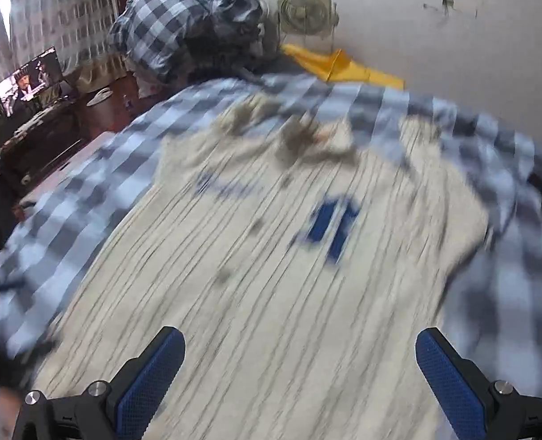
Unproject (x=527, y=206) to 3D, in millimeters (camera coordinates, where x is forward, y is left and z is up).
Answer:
(428, -574, 57)

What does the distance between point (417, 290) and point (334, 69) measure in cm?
96.8

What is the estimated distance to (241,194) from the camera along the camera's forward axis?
447mm

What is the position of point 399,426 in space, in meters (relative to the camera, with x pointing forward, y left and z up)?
(0.194, -0.123, -0.200)

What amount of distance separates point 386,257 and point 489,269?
0.182 meters

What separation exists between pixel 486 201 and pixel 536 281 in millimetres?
199

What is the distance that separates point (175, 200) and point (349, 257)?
29.7 cm

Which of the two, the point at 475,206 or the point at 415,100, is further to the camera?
the point at 415,100

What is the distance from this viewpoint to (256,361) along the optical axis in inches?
10.32

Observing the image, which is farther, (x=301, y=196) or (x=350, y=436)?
(x=301, y=196)

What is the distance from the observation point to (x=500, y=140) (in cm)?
72.1

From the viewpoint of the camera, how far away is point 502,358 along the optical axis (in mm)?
226

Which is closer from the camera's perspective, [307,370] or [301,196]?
[307,370]

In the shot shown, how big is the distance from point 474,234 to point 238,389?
0.399 meters

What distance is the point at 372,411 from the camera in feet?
0.691

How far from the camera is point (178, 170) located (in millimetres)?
522

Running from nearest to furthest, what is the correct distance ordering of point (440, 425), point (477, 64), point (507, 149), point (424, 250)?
point (440, 425) < point (424, 250) < point (507, 149) < point (477, 64)

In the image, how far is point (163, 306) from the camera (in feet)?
1.030

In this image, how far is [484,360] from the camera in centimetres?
23.0

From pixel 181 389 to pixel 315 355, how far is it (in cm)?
14.9

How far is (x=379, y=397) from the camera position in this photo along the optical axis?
0.721 feet

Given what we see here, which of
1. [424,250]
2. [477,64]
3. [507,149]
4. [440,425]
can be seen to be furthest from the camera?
[477,64]

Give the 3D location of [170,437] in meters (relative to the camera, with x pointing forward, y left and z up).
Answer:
(0.203, 0.110, -0.213)
